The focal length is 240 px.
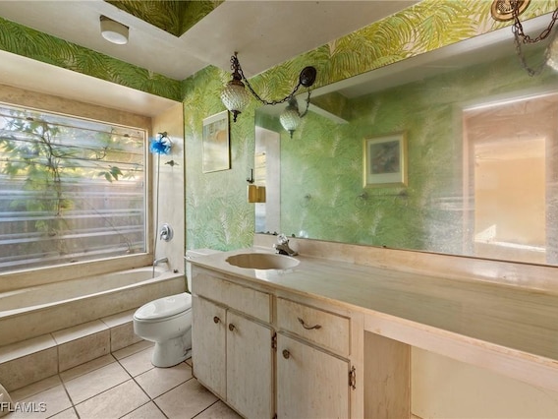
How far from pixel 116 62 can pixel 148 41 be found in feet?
1.61

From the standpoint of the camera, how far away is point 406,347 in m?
1.15

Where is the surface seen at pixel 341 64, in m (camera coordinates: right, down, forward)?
(0.38, -0.87, 1.44)

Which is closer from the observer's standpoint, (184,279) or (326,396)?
(326,396)

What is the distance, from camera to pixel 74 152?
2.75 metres

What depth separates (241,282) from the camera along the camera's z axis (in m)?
1.25

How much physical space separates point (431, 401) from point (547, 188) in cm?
111

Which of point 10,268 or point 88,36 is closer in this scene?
point 88,36

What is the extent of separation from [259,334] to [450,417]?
3.25 ft

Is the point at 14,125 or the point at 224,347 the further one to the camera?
the point at 14,125

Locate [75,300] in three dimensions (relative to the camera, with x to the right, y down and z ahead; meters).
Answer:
(-1.68, 0.75, 2.12)

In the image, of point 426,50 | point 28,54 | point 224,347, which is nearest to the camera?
point 426,50

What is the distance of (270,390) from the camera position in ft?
3.72

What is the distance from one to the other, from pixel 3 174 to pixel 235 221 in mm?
2191

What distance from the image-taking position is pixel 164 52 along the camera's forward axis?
2.21 m

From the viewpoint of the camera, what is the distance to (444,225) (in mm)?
1093

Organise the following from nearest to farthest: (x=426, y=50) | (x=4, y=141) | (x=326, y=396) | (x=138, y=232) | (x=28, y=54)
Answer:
(x=326, y=396), (x=426, y=50), (x=28, y=54), (x=4, y=141), (x=138, y=232)

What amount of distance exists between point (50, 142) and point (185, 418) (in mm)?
2847

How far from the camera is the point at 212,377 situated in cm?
146

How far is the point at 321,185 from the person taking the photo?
5.23ft

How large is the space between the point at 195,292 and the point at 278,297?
2.38 feet

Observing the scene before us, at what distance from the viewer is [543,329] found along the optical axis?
637mm

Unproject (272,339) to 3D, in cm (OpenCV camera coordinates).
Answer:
(-2, 60, 112)
